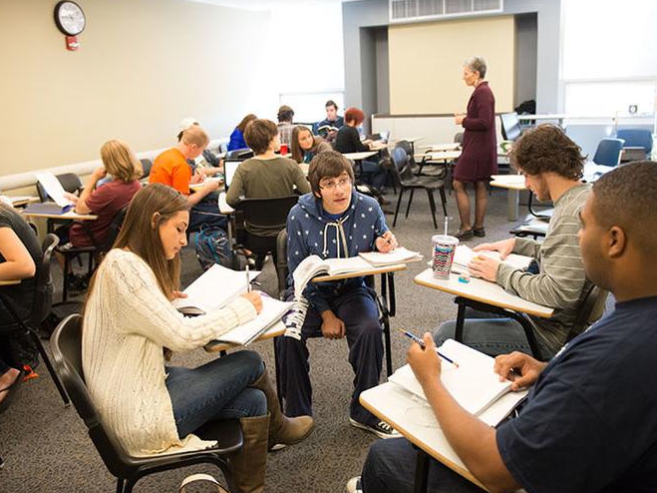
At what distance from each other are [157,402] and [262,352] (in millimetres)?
1809

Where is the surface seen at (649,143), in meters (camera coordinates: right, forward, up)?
(4.02, 7.22, 1.29)

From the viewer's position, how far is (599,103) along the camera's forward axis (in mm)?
8254

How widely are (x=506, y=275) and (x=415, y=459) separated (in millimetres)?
886

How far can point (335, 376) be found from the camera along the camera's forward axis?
3086 millimetres

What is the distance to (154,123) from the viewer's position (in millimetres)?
7359

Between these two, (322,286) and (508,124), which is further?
(508,124)

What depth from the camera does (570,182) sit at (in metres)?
2.23

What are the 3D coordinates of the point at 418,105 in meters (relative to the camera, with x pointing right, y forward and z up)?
(1.40, 8.97, 2.21)

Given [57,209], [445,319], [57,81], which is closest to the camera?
[445,319]

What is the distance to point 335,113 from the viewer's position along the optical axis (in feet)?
27.8

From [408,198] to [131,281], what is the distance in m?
6.31

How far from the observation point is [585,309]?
6.84 feet

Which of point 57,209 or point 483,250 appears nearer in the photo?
point 483,250

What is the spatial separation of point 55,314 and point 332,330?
251 centimetres

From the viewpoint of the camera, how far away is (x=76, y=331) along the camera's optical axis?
69.7 inches

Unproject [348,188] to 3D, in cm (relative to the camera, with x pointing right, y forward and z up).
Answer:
(9, 262, 27)

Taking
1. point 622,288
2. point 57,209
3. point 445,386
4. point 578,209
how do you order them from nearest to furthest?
1. point 622,288
2. point 445,386
3. point 578,209
4. point 57,209

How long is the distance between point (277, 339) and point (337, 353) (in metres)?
0.94

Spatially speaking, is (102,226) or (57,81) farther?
(57,81)

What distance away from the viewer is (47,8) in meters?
5.89

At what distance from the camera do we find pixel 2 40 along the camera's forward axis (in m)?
5.51

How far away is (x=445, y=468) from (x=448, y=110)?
311 inches
